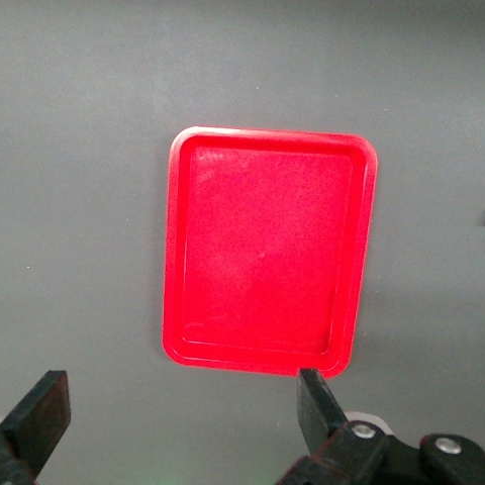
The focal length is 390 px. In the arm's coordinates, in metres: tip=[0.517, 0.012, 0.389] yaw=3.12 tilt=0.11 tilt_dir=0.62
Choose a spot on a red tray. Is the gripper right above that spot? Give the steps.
Red tray: at (267, 248)
Going straight down, the gripper lands at: (227, 247)
Offset right in the image ≈ 0.055 m
Offset up in the image ≈ -0.002 m
Image right, in the arm's axes = (cos(yaw), sin(yaw)) = (cos(3.12), sin(3.12)) = (-1.000, 0.022)
Image up, in the arm's axes = (-sin(yaw), cos(yaw)) = (-0.022, -1.000)
Move = offset right * image right + offset up * image up = 0.055 * (-1.000, 0.022) + (-0.002) * (-0.022, -1.000) = (-0.055, 0.003) m
Goal = tip + move = (0.517, 0.012) + (-0.055, 0.003) = (0.462, 0.015) m
Distance to move = sqrt((-0.055)^2 + 0.003^2) = 0.055 m
Lined up (within 0.02 m)? 0.055 >= 0.02, so no
